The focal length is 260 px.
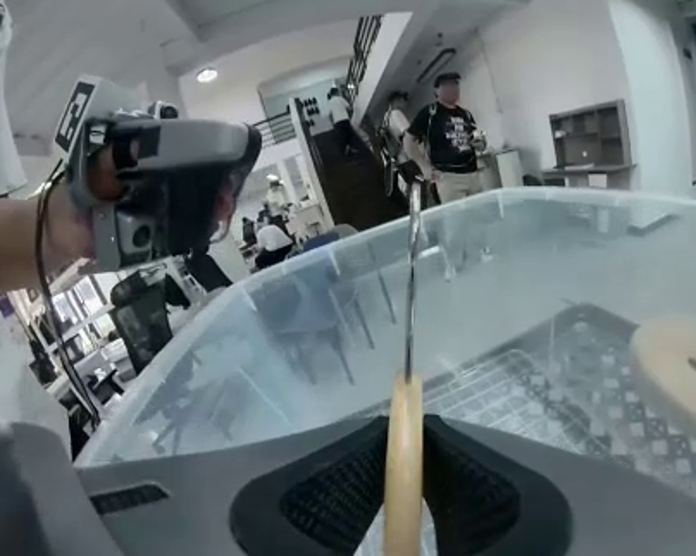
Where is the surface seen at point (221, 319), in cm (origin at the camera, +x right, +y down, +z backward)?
(-15.2, 4.7, -30.7)

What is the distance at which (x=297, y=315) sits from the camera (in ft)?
1.25

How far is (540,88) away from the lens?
6.673 feet

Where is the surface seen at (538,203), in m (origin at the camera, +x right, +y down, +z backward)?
(0.237, -0.100, -0.267)

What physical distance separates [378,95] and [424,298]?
5.11 metres

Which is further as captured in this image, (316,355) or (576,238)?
(316,355)

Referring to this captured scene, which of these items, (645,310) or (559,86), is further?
(559,86)

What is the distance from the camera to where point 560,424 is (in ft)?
0.80

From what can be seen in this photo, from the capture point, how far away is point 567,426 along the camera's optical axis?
23.6 centimetres

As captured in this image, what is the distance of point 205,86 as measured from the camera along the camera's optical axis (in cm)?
575.6

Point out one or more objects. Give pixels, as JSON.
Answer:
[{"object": "wire hook", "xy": [410, 260]}]

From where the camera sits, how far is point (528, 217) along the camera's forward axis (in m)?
0.29

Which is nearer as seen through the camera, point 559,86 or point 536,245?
point 536,245

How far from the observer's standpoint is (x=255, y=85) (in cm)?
678.2

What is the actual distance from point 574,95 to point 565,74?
0.25 metres

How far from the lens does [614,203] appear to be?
157 millimetres

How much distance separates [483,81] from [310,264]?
165.43 inches

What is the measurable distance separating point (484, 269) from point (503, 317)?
0.365ft
